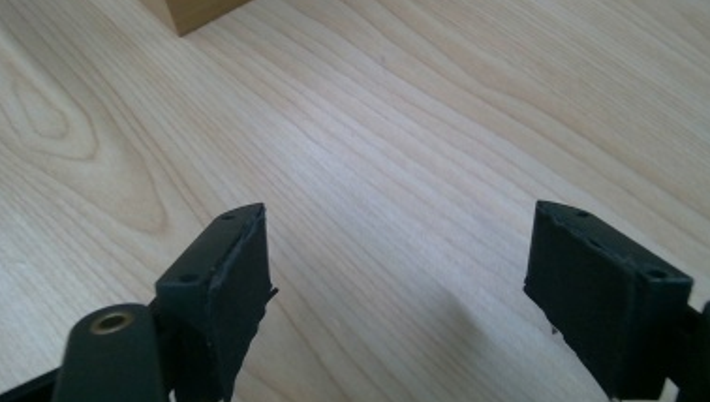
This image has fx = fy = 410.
Q: What's the depth to the surface at (x=647, y=42)? Tell me briefly.
A: I'd estimate 18.0cm.
Q: What's the distance from my viewpoint to the surface at (x=123, y=136)? Tell me briefly.
A: The camera is 13.7cm from the surface at (x=123, y=136).
Q: Is the separation between the surface at (x=478, y=391) and the camera under 14cm? Return a boolean.
A: true
Q: What is the distance between the surface at (x=647, y=42) and the surface at (x=478, y=391), measured point to point? Tell me briefly.
A: It comes to 17.3cm.
Q: What distance is the surface at (x=579, y=14) from the camera at? Tell me briefly.
A: I'd estimate 18.6cm.
